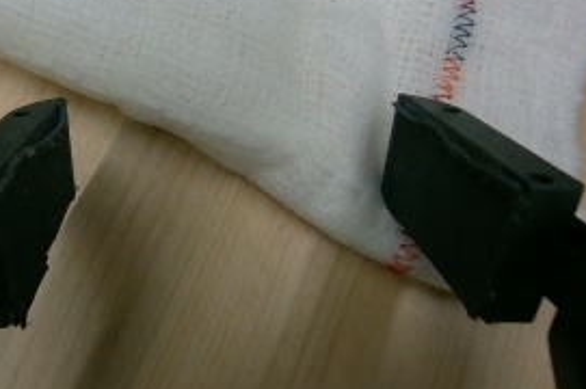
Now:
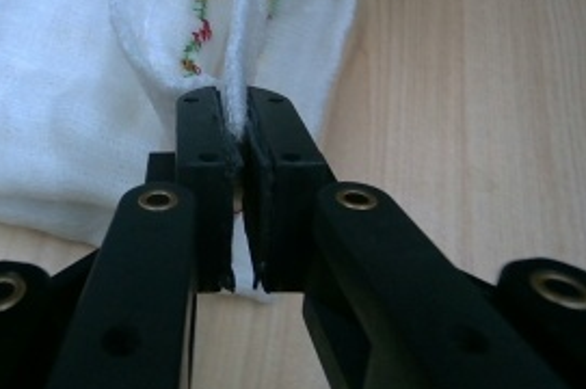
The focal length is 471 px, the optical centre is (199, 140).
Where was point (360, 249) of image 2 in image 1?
on the gripper
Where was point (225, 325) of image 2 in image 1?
[241, 335]
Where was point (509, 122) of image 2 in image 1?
out of view
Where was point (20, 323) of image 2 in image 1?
on the gripper
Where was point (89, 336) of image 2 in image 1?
on the gripper
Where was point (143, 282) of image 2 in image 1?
on the gripper
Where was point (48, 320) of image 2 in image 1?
on the gripper
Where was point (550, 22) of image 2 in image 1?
out of view
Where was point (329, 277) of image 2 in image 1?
on the gripper
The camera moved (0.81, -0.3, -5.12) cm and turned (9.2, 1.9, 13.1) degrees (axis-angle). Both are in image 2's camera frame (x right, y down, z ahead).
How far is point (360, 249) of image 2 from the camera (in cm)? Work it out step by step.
Same point in image 1: it moves with the camera, so can't triangulate
Estimated depth: about 6.4 cm
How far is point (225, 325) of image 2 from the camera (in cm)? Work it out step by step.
Same point in image 1: (241, 335)
Lens distortion: small
Without the rotation = (241, 335) rotated by (-9.2, -1.9, -13.1) degrees = (284, 414)
Parallax in y = 414 - 325 = 89 px
Pixels from centre = 414 - 140 = 274 px
Depth = (focal length * move down - pixels from centre * move ahead) / parallax = (471 * (-0.3) - 274 * (-5.12)) / 89 = (-141.3 - (-1402.88)) / 89 = 1261.58 / 89 = 14.2 cm
